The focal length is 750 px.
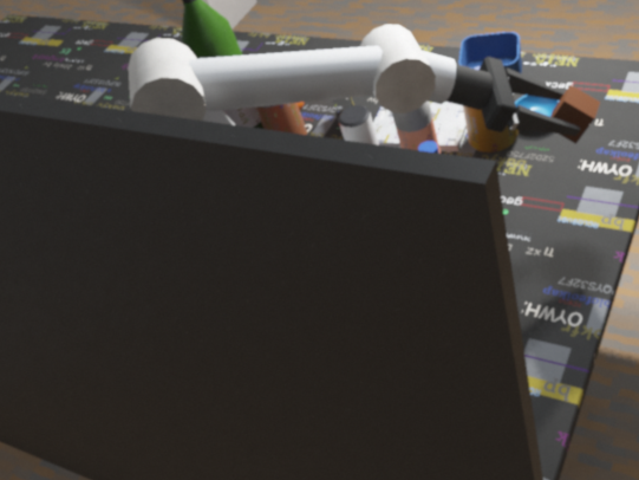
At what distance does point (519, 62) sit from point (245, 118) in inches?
20.39

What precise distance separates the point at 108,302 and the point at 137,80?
0.807 feet

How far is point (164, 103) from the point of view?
835mm

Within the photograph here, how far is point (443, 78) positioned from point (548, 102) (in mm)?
446

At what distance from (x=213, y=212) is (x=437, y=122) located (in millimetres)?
817

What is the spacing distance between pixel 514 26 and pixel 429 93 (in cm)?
185.1

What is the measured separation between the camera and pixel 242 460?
1.121 metres

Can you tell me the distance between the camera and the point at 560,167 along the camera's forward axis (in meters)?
1.205

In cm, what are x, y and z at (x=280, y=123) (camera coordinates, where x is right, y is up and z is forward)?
(-7.0, 21.2, 138.6)

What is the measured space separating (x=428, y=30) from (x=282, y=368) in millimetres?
2193

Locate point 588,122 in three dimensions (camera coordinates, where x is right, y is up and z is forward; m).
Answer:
(0.364, 0.160, 0.988)

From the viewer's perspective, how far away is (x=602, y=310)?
1001 mm

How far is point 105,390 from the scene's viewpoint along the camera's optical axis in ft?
3.818

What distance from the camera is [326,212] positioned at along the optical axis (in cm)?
53.2

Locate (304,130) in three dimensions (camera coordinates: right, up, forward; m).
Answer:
(-0.028, 0.206, 1.430)

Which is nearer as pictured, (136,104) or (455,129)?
(136,104)

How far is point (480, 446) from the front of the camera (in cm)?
70.9

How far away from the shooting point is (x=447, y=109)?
136.1 cm

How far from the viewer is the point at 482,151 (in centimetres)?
128.2
